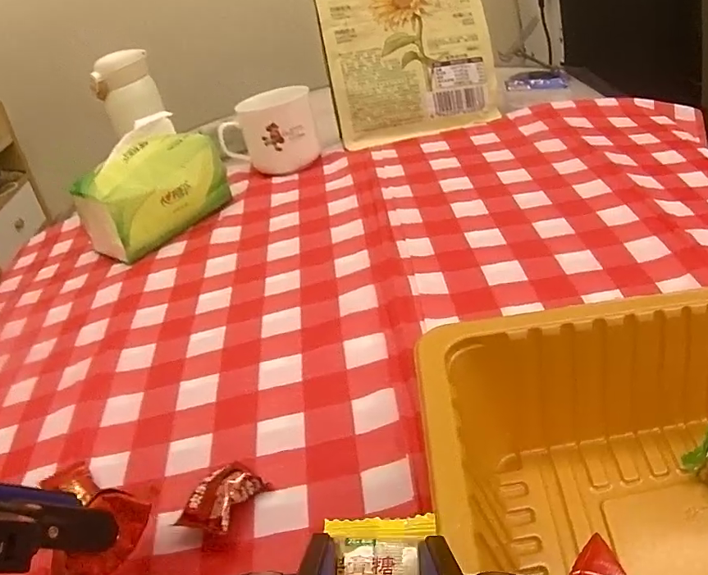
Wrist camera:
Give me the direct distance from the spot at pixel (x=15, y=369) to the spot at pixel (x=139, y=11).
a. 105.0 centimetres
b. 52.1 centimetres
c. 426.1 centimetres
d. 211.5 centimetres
a
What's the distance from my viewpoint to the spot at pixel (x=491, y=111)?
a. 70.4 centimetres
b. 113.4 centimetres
a
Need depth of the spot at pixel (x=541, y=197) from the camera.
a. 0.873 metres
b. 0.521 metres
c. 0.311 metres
b
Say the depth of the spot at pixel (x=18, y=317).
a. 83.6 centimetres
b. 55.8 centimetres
b
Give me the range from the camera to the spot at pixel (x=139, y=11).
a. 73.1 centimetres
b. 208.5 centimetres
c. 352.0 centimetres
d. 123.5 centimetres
d
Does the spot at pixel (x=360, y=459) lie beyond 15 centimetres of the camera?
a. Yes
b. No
a
